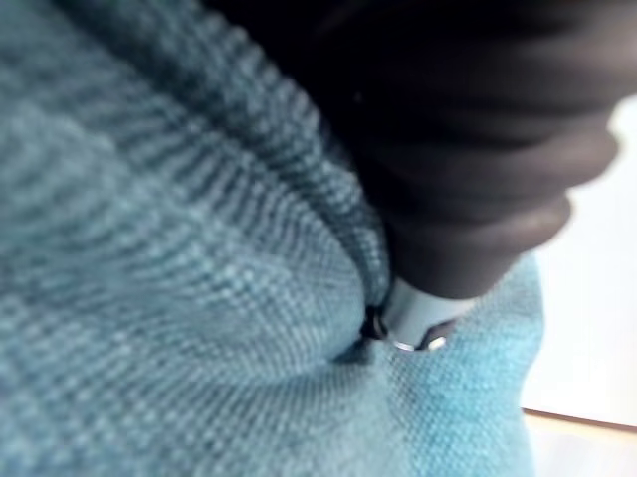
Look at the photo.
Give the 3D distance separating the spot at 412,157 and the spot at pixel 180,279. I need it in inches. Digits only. 2.1
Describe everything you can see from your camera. A blurry close-up of teal-blue woven fabric fills the left and bottom of the view, bunched into a fold near the middle. A dark, ridged part with a pale grey tip comes down from the upper right and meets the fabric. Behind it on the right is a bright white area with a thin brown line near the bottom.
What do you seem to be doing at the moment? I seem to be grasping or handling something made of soft fabric, though the wider goal isn't clear from this view.
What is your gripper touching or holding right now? It is pressed against a teal-blue woven fabric and seems to be pinching it.
